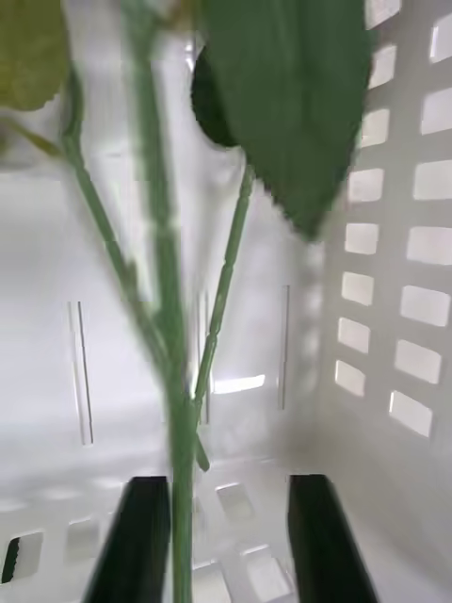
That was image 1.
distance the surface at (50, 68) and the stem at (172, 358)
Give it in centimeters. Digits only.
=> 12.6
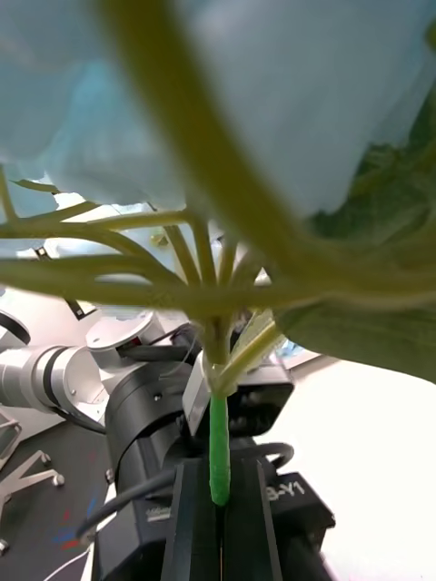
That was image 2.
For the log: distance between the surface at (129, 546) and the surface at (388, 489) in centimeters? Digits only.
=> 34.4
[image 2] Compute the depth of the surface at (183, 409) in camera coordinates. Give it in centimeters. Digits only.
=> 21.1
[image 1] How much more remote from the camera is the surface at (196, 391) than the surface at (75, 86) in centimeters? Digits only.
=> 4.8
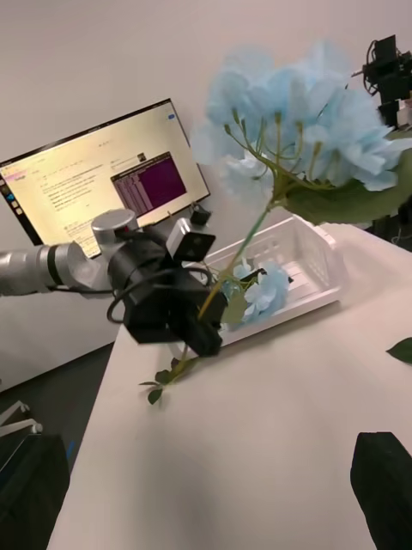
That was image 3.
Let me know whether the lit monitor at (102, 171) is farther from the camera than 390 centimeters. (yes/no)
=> No.
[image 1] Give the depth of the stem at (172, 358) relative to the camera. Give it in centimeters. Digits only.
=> 18.4
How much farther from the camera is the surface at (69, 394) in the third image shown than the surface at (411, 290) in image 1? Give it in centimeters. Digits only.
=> 223.7
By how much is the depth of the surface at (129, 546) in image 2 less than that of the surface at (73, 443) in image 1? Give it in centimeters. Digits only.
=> 3.6
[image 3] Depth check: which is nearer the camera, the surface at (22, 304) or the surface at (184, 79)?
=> surface at (184, 79)
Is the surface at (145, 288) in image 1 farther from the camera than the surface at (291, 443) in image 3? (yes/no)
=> No.
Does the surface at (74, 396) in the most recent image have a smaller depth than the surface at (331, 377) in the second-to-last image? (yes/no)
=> No.
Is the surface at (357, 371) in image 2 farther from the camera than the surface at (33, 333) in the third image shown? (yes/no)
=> No.
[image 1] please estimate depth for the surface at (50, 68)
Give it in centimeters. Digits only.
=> 11.6
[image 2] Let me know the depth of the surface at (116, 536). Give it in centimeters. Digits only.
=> 15.1
